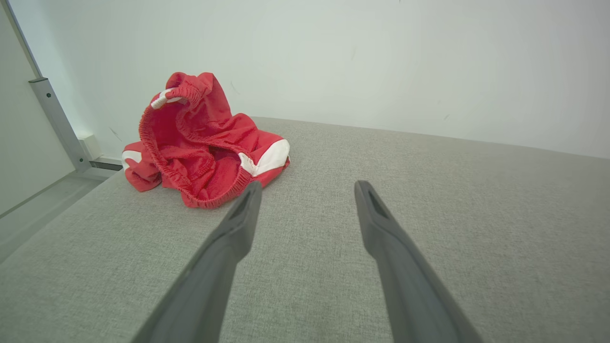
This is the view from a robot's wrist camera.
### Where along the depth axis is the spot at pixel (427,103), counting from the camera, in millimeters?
596 mm

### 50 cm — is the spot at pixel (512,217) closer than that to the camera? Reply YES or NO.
YES

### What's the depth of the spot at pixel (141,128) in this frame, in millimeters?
238 mm

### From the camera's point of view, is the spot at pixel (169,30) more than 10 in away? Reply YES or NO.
YES

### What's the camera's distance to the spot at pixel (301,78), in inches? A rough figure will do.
24 in

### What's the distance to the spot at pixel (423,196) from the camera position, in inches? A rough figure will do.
11 in

